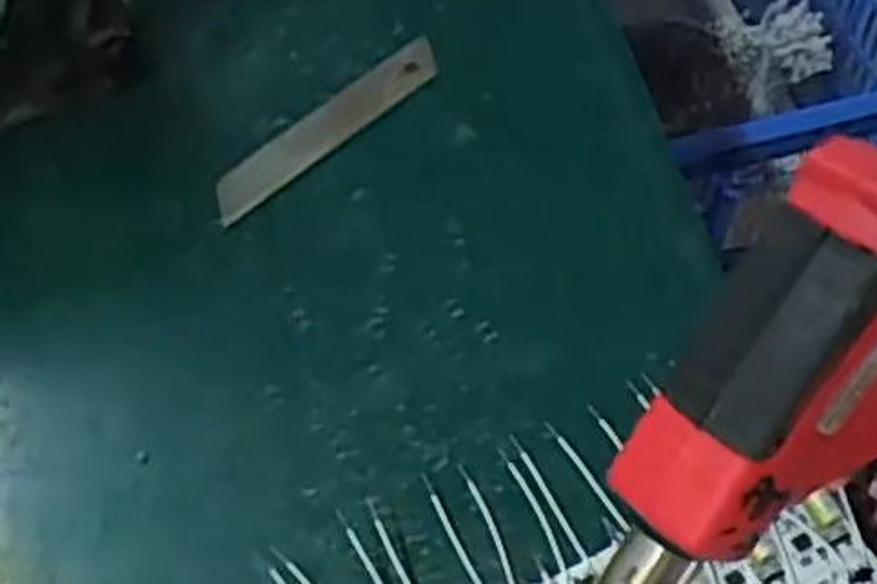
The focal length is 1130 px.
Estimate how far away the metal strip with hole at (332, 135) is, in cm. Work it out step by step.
Endpoints: (218, 207), (433, 51)
True size ≈ 9.2 cm
Apparent size = √((433 − 218)² + (207 − 51)²) = 266 px
Depth = focal length × true size / apparent size = 1130 × 9.2 / 266 = 39.1 cm
